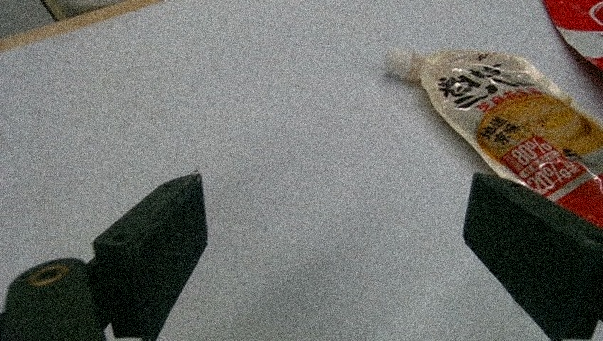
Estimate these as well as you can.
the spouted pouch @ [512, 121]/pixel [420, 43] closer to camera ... The spouted pouch @ [512, 121].
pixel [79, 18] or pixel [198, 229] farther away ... Pixel [79, 18].
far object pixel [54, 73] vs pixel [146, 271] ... Pixel [54, 73].
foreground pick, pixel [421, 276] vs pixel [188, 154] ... Pixel [421, 276].
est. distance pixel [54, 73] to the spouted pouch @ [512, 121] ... 35.5 cm.
